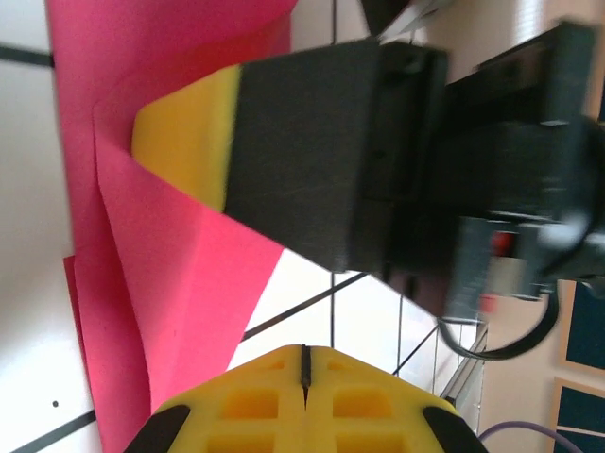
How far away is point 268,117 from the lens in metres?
0.09

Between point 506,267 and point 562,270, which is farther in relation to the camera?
point 562,270

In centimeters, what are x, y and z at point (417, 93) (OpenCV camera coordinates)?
(3.2, -3.7, 10.1)

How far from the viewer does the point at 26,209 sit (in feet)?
0.30

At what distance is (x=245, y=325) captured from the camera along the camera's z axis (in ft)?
0.52

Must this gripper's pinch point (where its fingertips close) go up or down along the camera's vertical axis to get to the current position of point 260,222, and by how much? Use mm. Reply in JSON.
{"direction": "up", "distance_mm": 36}

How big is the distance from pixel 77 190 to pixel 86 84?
2.9 cm

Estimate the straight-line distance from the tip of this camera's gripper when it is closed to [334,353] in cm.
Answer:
1.3

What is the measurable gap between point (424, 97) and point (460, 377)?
50.2cm

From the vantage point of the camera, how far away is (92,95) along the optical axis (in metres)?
0.10

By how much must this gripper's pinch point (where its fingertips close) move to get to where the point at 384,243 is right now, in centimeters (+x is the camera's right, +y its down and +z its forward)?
(2.1, -3.0, 0.8)

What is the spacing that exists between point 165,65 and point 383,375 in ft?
0.36

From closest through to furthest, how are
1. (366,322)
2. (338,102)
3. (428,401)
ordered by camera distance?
(428,401)
(338,102)
(366,322)

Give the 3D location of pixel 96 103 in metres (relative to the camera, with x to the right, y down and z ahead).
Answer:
(-0.056, -0.035, 0.103)

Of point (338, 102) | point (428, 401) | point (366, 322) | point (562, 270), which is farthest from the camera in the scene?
point (366, 322)

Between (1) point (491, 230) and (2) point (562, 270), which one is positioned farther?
(2) point (562, 270)

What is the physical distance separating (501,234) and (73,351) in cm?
11.7

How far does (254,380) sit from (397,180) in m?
0.06

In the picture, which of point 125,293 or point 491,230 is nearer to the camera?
point 491,230

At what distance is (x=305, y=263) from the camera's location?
19.0cm

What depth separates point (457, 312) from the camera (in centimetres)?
8.0

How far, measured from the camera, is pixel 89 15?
0.10m

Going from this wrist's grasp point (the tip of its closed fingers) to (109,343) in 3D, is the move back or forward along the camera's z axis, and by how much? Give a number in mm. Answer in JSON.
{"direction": "forward", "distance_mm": 18}

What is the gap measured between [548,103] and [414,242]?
0.04m

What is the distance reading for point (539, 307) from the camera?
1.833 ft

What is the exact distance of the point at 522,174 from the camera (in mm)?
76

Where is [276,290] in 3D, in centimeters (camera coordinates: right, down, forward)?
(-1.1, 2.9, 17.4)
